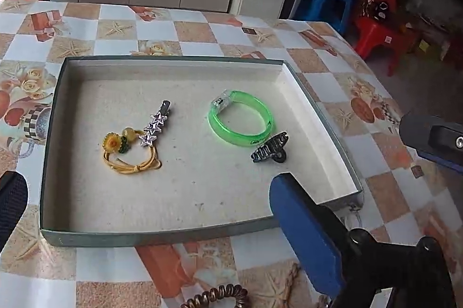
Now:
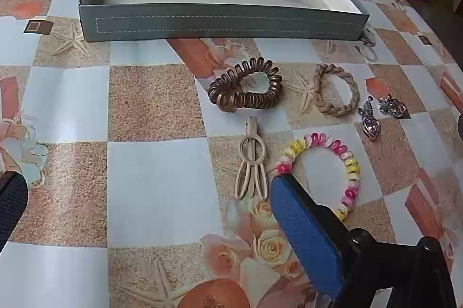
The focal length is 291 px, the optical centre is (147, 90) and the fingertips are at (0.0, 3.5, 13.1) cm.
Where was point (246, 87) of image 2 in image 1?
out of view
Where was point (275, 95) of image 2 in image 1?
out of view
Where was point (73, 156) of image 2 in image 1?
out of view
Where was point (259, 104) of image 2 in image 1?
out of view
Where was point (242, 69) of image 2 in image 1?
[208, 299]
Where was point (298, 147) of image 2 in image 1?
out of view
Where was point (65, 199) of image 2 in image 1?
out of view
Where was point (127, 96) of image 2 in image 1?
out of view
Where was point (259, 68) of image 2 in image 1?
[228, 294]
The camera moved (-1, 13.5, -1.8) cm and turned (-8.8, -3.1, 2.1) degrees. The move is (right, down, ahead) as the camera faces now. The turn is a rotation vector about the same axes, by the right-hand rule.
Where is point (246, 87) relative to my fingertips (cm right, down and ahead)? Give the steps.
In image 1: out of view, so can't triangulate
Depth ≈ 21.0 cm
Right of the camera ≈ 7.5 cm
Down from the camera ≈ -0.3 cm
Offset = (right, down, depth) - fingertips = (7.5, -0.3, 21.0) - (0.0, 3.5, 13.1) = (7.5, -3.8, 7.9) cm
If I closed now, would that point be between the fingertips? no
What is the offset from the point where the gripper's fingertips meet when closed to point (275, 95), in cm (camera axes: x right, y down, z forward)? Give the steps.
In image 1: out of view, so can't triangulate
Depth ≈ 19.5 cm
Right of the camera ≈ 9.3 cm
Down from the camera ≈ 0.4 cm
Offset = (right, down, depth) - fingertips = (9.3, 0.4, 19.5) - (0.0, 3.5, 13.1) = (9.3, -3.1, 6.4) cm
If I closed now, would that point be between the fingertips? no
